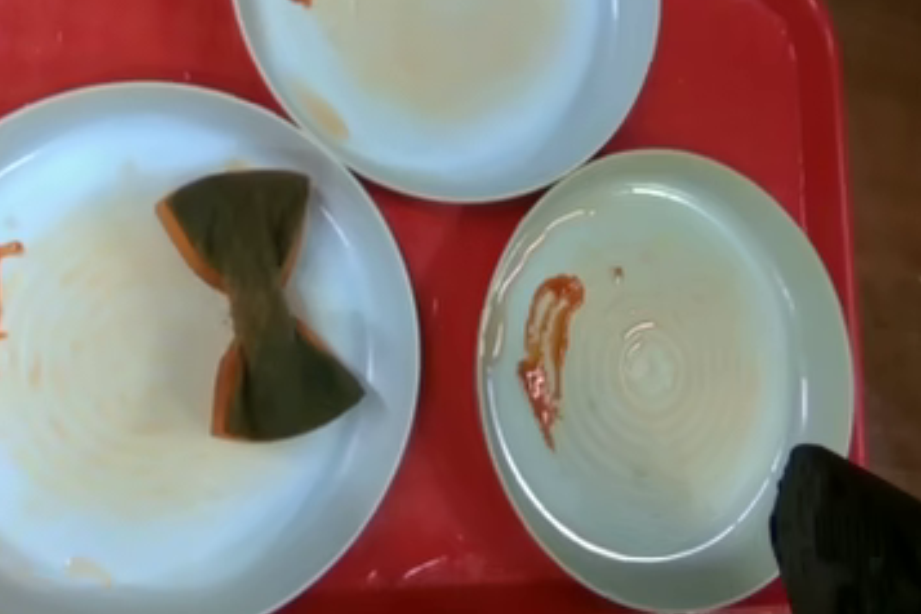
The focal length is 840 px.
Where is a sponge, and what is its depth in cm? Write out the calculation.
Position in the image: (251, 305)
Edges: (228, 174), (295, 433)
Apparent size = √((295 - 228)² + (433 - 174)²) = 268 px
Physical size ≈ 9.1 cm
Distance = focal length · physical size / apparent size = 840 · 9.1 / 268 = 28.5 cm
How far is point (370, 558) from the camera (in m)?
0.307
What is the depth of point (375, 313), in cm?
31.1
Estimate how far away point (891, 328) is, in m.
0.409
